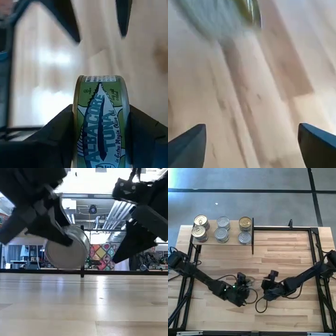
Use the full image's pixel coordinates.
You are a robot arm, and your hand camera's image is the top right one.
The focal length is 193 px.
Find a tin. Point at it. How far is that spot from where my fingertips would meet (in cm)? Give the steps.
Where the fingertips would meet: pixel (255, 131), depth ~ 10.9 cm
Tin: pixel (220, 9), depth ~ 21.0 cm
Ahead = object depth - fingertip depth = 21.0 - 10.9 = 10.1 cm
Right of the fingertips ~ -2.8 cm
Down from the fingertips ~ -11.6 cm
Total distance = sqrt(ahead**2 + right**2 + down**2) = sqrt(10.1**2 + (-2.8)**2 + (-11.6)**2) = 15.6 cm
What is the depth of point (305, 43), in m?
0.229
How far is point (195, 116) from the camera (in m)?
0.159
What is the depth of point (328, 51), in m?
0.235
